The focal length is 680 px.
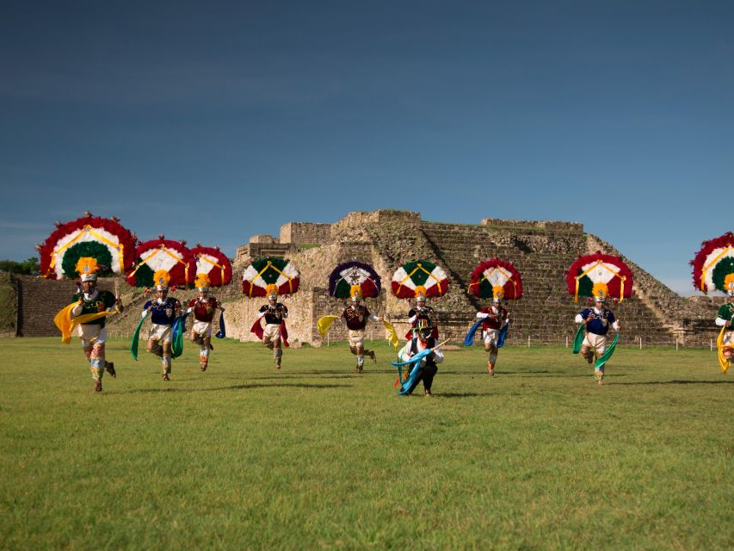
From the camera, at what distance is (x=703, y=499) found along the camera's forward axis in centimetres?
498

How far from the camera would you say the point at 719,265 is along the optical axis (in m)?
12.8

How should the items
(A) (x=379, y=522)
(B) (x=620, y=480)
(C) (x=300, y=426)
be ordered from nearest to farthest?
(A) (x=379, y=522) → (B) (x=620, y=480) → (C) (x=300, y=426)

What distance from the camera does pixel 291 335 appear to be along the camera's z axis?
102 feet

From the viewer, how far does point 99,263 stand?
463 inches

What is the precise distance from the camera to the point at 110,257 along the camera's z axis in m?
11.8

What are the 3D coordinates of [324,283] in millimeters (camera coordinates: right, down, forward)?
(-1931, 377, 31441)

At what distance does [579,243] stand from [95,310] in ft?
102

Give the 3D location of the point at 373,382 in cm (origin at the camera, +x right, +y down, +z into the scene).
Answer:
(13, 206, 1319)

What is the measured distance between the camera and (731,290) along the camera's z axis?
40.5 feet

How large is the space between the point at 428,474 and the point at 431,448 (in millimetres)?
1065

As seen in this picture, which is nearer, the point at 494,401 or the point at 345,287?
the point at 494,401

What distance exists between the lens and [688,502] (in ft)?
16.1

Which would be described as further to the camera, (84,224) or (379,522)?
(84,224)

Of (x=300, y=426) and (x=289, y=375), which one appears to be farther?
(x=289, y=375)

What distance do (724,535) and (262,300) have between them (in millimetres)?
29711

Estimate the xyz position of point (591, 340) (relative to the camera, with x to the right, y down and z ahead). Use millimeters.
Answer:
(4517, 1307, 13696)

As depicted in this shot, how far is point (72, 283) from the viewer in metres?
54.7

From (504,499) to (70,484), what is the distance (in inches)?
128

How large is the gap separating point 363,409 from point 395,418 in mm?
883

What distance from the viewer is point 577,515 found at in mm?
4603

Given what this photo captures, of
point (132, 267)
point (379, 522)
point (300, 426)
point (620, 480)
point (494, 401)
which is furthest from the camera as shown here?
point (132, 267)

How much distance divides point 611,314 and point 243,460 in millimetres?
9754
